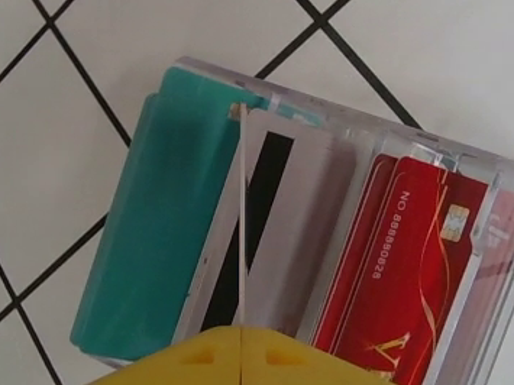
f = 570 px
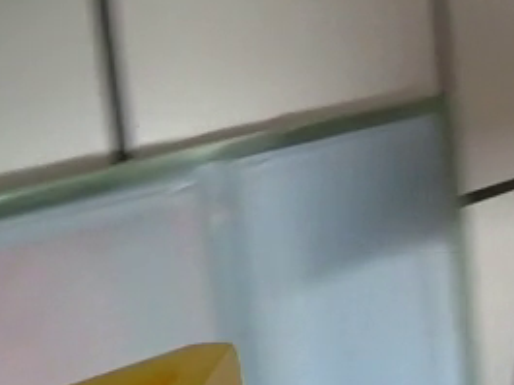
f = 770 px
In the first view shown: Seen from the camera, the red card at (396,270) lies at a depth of 170 millimeters.
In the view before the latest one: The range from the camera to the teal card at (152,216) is 175 millimeters.
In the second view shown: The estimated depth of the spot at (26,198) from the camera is 163 millimeters.
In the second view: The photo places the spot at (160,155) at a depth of 177 millimeters.
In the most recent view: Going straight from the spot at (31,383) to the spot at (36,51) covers 67 millimeters.
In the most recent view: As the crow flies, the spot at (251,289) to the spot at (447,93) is 84 millimeters.
